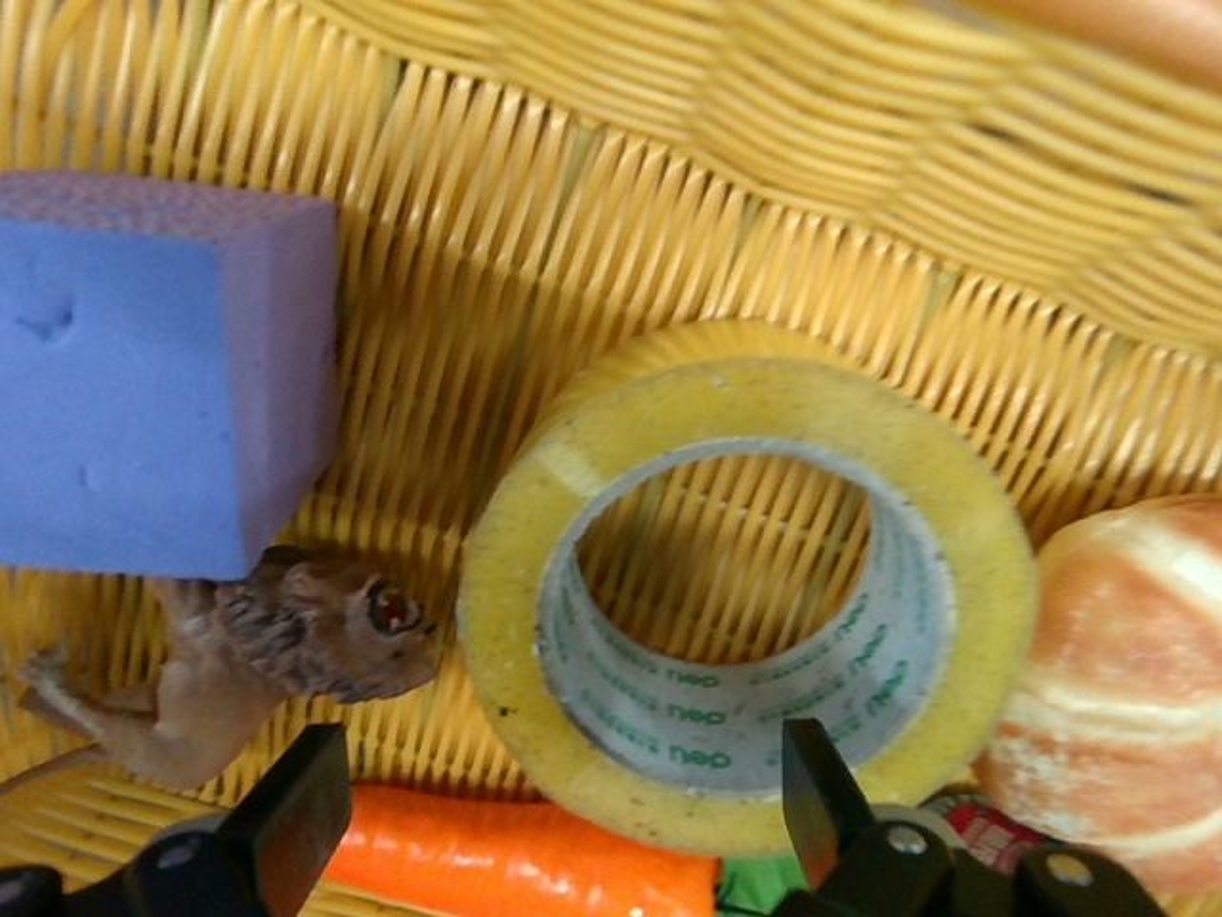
(1) What translation vector, in centimetres, points from the camera to the carrot? Axes: x right, y down, z forward.
Solution: (-4.0, 10.6, 19.6)
(2) With axes x right, y down, z forward, give the vector in centimetres that goes from the camera to the tape.
Solution: (1.0, 6.6, 17.0)
